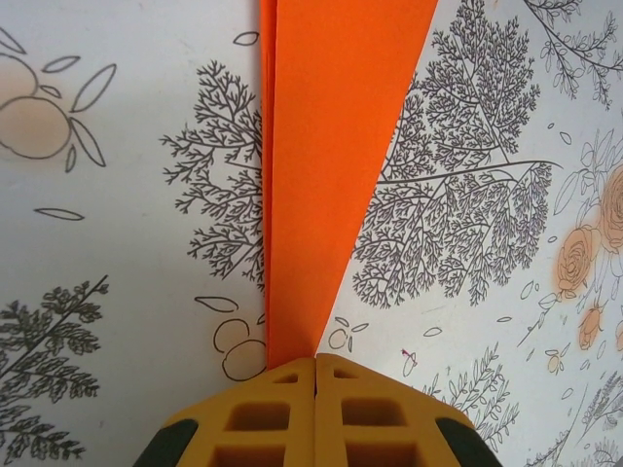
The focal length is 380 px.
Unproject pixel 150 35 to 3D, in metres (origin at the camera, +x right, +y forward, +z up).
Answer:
(-0.028, 0.067, 0.035)

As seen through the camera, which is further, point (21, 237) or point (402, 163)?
point (402, 163)

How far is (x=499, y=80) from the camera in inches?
4.54

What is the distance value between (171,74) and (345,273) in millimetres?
58

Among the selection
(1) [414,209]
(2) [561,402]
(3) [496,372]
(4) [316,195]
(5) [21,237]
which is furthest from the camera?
(2) [561,402]

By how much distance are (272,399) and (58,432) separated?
0.04m

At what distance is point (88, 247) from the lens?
2.63 inches

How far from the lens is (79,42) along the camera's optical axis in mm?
62

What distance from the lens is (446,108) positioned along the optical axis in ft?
0.35

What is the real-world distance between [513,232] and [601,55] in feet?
0.26

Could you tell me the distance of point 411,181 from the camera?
0.10m

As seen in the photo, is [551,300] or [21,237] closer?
[21,237]

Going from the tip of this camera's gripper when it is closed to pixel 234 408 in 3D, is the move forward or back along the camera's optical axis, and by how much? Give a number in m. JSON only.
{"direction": "back", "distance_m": 0.024}

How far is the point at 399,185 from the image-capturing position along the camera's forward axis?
3.97 inches

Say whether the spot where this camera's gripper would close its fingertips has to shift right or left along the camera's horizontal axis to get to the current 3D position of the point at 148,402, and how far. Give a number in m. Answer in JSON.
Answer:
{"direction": "left", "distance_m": 0.034}

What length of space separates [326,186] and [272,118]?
0.74 inches

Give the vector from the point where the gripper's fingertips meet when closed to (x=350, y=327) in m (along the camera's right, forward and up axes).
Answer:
(0.009, 0.006, 0.011)

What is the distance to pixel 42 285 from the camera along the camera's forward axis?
64 mm

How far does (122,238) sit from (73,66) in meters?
0.03

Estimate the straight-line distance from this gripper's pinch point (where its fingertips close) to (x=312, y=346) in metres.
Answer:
0.008

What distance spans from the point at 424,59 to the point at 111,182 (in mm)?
81

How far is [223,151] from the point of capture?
0.08m

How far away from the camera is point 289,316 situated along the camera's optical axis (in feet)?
0.28

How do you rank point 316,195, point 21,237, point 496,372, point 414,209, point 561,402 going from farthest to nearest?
point 561,402, point 496,372, point 414,209, point 316,195, point 21,237

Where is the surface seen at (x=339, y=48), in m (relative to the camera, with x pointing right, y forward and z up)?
(0.007, 0.081, 0.040)

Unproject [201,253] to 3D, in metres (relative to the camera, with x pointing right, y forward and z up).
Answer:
(-0.021, 0.077, -0.004)

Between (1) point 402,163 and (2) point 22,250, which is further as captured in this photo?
(1) point 402,163
